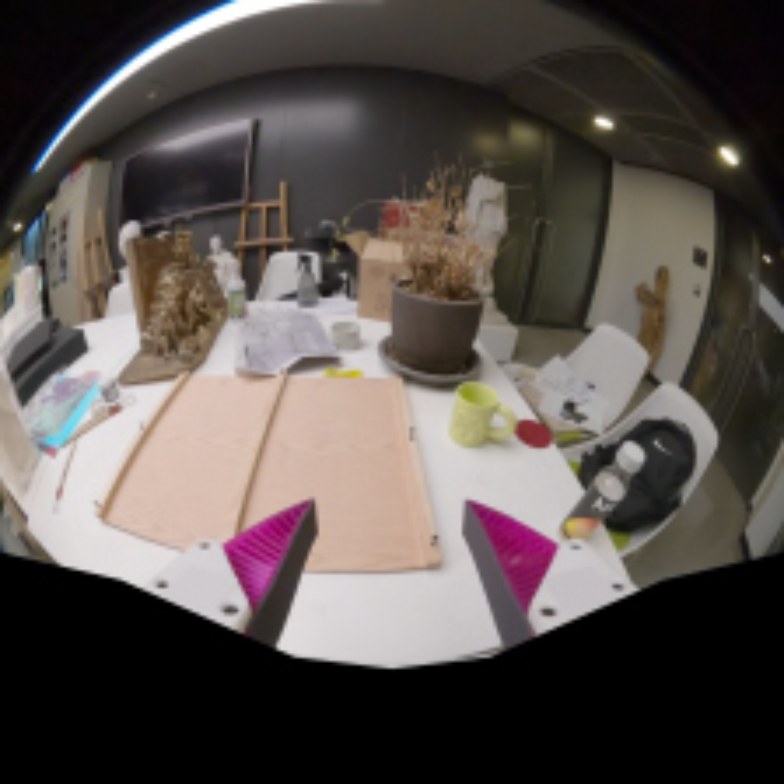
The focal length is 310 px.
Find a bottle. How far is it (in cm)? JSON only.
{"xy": [607, 488], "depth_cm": 30.9}
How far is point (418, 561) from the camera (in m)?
0.349
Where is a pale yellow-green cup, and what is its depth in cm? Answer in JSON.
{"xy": [474, 407], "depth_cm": 50.4}
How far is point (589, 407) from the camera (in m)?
1.168
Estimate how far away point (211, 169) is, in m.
1.669
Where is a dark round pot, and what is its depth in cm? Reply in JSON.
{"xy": [428, 337], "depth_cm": 67.0}
